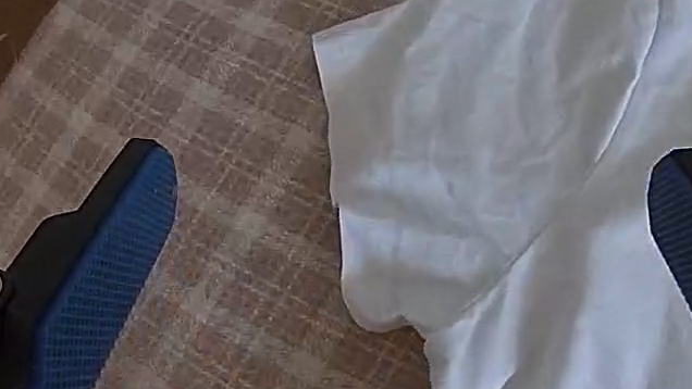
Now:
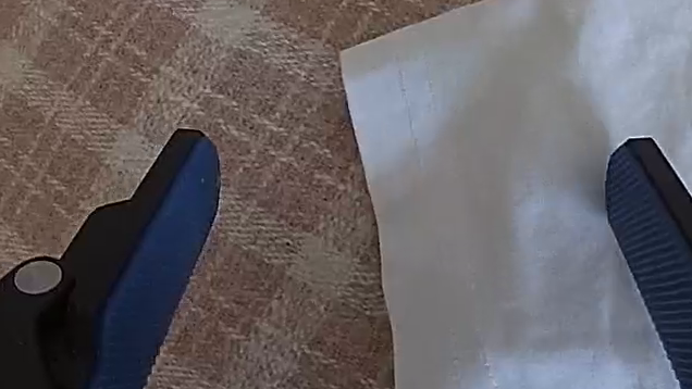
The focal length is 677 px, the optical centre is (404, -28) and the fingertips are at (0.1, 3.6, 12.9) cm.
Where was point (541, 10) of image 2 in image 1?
[408, 13]
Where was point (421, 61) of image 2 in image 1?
[353, 36]
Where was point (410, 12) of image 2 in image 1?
[350, 16]
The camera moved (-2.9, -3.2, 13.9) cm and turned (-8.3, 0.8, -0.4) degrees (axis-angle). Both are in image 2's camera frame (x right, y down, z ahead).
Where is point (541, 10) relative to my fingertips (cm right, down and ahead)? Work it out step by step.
Same point in image 1: (408, 13)
Lens distortion: small
With the camera's turn undone = (408, 13) rotated by (8.3, -0.8, 0.4) degrees = (399, -85)
Disparity in x = 399 - 541 = -142 px
Pixels from centre = 399 - 404 = -5 px
Depth = (focal length × move right - pixels from centre × move ahead) / disparity = (677 × (-2.9) - (-5) × 13.9) / (-142) = (-1963.3 - (-69.5)) / (-142) = -1893.8 / (-142) = 13.3 cm
Right of the camera = (x - centre x) × depth / focal length = (541 - 404) × 13.3 / 677 = 2.7 cm
Down from the camera = (y - centre y) × depth / focal length = (10 - (-28)) × 13.3 / 677 = 0.7 cm
From the fingertips = (right, down, depth) - fingertips = (2.7, 0.7, 13.3) - (0.1, 3.6, 12.9) = (2.6, -2.9, 0.4) cm
Between the fingers? no
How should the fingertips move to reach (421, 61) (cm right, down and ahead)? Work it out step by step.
Same point in image 1: (353, 36)
Lens distortion: small
With the camera's turn undone = (353, 36) rotated by (8.3, -0.8, 0.4) degrees = (344, -63)
Disparity in y = -63 - 61 = -124 px
Pixels from centre = -63 - (-28) = -35 px
Depth = (focal length × move down - pixels from centre × move ahead) / disparity = (677 × (-3.2) - (-35) × 13.9) / (-124) = (-2166.4 - (-486.5)) / (-124) = -1679.9 / (-124) = 13.5 cm
Right of the camera = (x - centre x) × depth / focal length = (421 - 404) × 13.5 / 677 = 0.3 cm
Down from the camera = (y - centre y) × depth / focal length = (61 - (-28)) × 13.5 / 677 = 1.8 cm
From the fingertips = (right, down, depth) - fingertips = (0.3, 1.8, 13.5) - (0.1, 3.6, 12.9) = (0.2, -1.8, 0.6) cm
Between the fingers? maybe
